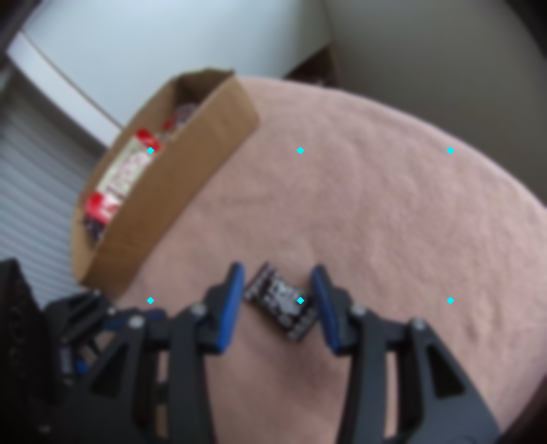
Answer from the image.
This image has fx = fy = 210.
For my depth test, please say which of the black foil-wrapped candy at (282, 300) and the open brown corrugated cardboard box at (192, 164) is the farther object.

The open brown corrugated cardboard box

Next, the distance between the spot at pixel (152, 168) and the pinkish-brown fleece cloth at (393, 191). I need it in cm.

About 17.3 centimetres

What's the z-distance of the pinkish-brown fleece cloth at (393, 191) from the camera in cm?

About 12.4 centimetres

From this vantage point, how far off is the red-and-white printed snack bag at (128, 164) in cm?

About 16.8 centimetres

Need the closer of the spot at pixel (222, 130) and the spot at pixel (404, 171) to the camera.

The spot at pixel (404, 171)

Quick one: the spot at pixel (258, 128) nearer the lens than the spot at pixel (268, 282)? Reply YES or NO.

NO

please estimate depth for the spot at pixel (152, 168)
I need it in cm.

About 13.6 centimetres

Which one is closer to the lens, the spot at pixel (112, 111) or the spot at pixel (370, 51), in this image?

The spot at pixel (112, 111)

